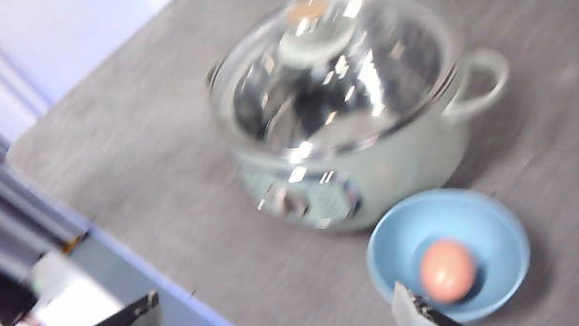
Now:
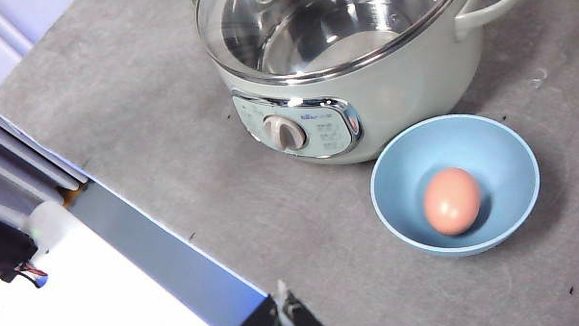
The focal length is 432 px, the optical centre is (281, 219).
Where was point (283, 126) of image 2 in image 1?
[287, 194]
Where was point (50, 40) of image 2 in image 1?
[66, 105]
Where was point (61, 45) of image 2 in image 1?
[76, 110]
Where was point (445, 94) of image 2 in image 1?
[436, 173]
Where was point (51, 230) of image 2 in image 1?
[53, 282]
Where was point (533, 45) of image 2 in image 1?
[517, 130]
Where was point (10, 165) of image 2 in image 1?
[9, 217]
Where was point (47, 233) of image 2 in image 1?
[48, 287]
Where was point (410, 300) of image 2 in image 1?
out of view
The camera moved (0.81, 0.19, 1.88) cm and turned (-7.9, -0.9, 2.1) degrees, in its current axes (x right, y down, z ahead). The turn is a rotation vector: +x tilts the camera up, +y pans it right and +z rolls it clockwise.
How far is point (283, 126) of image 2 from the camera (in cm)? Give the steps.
Same point in image 1: (287, 194)
Lens distortion: small
Without the rotation = (287, 194) rotated by (7.9, 0.9, -2.1) degrees = (292, 133)
Shift in x = 292 − 283 = 9 px, too small to triangulate
Depth by eye ≈ 35.6 cm
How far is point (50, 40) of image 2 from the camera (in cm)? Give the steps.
Same point in image 1: (66, 105)
Lens distortion: small
Without the rotation = (66, 105) rotated by (7.9, 0.9, -2.1) degrees = (59, 48)
Shift in x = 59 − 50 = 9 px, too small to triangulate
Depth by eye ≈ 75.6 cm
